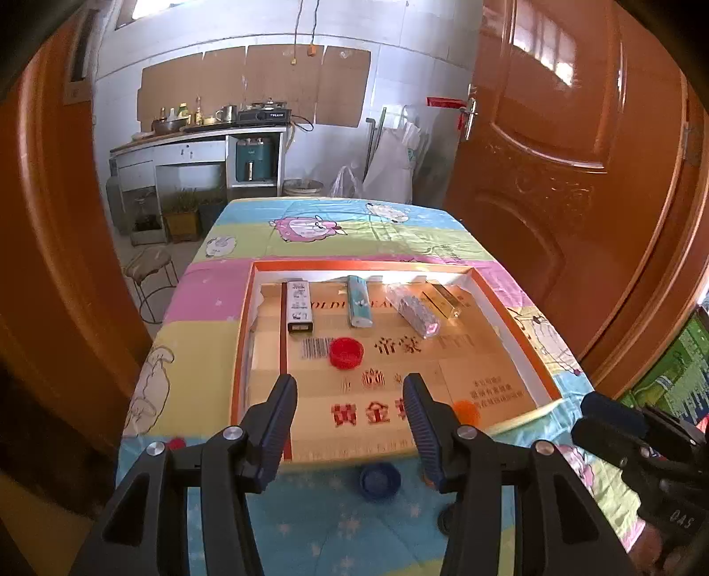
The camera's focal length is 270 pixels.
Query: Planning a pinch grasp on the red cap @ (345, 351): how wide is it? (in cm)
Result: 3.0
Query: Give me the depth of the blue cap @ (380, 480). (in cm)
Result: 16.6
Query: I need to know which is nearer the camera, the colourful cartoon cloth or the red cap @ (345, 351).
Result: colourful cartoon cloth
